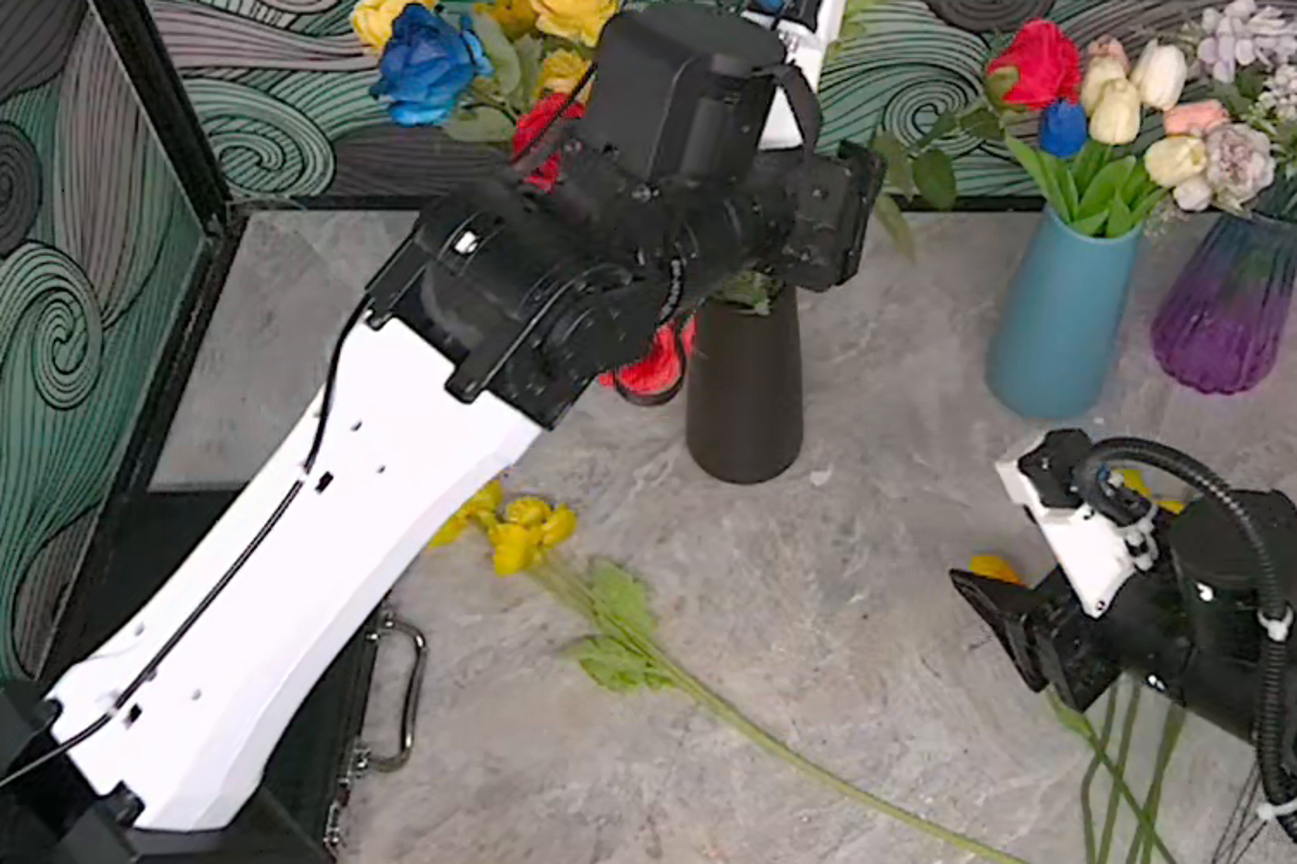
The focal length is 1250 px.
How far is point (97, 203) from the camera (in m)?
1.074
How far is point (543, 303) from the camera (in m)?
0.427
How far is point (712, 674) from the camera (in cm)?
92.8
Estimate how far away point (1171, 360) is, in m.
1.080
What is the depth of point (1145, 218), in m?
0.925
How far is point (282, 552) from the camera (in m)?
0.423
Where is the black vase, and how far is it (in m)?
(743, 405), 1.012 m
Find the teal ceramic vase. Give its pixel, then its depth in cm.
(1062, 304), 96.6 cm
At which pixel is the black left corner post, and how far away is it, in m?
(128, 28), 1.087 m
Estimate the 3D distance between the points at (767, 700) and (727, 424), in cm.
22.7
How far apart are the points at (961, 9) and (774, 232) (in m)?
0.636
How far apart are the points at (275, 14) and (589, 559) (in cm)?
56.2
